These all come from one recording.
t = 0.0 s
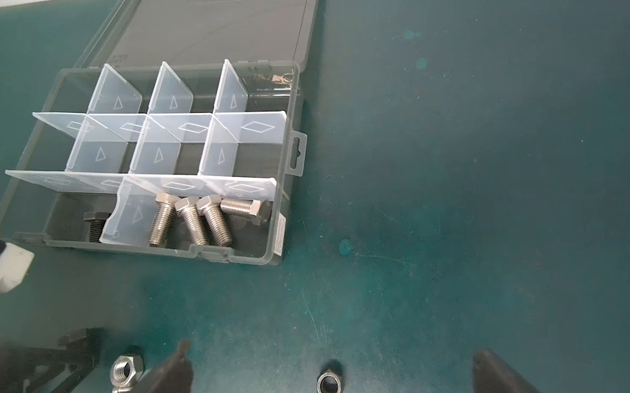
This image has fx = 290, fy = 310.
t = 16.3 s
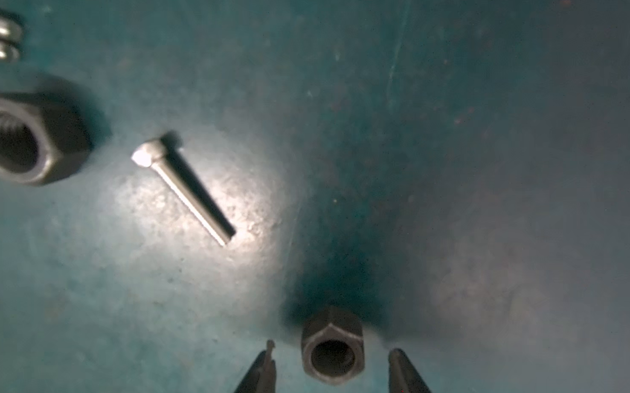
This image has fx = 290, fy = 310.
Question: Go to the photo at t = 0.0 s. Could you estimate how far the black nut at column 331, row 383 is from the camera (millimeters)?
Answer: 245

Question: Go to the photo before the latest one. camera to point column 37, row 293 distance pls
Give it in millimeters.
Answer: 336

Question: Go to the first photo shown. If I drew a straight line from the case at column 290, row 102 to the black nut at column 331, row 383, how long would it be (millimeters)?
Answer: 250

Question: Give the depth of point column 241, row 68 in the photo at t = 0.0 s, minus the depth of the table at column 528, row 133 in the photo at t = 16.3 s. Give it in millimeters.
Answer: 246

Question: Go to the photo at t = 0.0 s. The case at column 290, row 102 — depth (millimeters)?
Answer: 294

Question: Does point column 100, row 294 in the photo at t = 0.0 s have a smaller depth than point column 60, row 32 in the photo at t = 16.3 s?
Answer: nope

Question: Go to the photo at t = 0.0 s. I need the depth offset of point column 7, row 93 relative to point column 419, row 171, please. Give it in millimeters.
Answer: 172

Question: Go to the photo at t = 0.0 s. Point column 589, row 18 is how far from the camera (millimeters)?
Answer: 315

